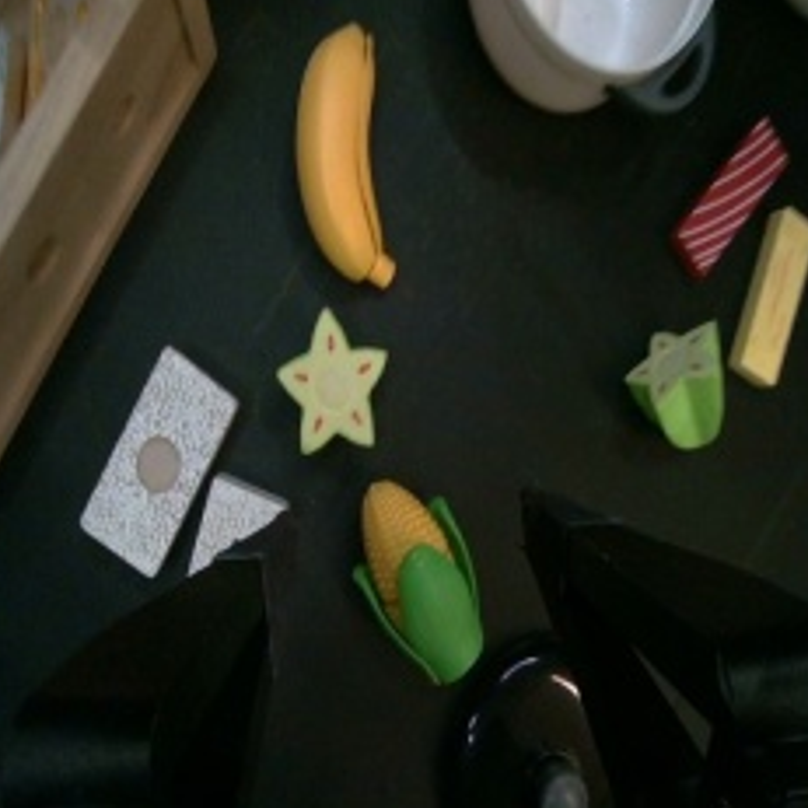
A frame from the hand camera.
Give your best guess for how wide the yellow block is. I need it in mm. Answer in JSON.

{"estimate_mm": 30}

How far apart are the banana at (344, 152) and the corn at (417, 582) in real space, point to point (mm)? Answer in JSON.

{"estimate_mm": 148}

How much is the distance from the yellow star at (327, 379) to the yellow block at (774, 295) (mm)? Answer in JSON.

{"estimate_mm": 264}

